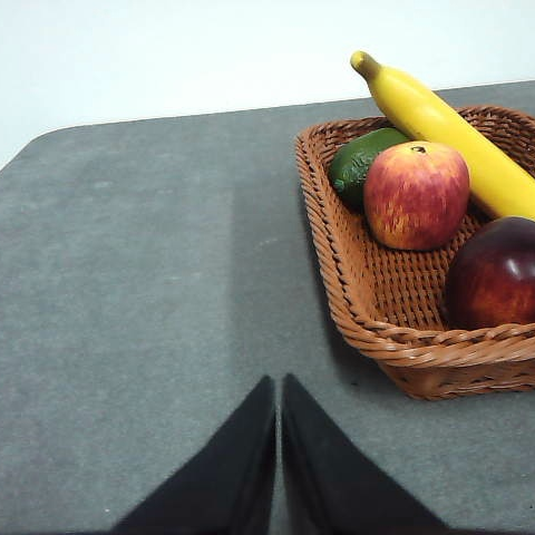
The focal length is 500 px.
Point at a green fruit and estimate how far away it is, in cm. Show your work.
Pixel: (351, 162)
Opposite edges: (339, 196), (384, 128)
Apparent size = √((384 − 339)² + (196 − 128)²) = 82 px
True size ≈ 6.7 cm
Depth = focal length × true size / apparent size = 500 × 6.7 / 82 = 40.9 cm
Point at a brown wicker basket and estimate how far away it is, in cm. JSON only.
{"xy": [383, 292], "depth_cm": 32.1}
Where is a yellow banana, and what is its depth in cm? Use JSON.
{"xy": [505, 190], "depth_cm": 34.7}
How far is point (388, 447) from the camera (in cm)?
23.9
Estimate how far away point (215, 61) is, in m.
0.65
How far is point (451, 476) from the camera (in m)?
0.23
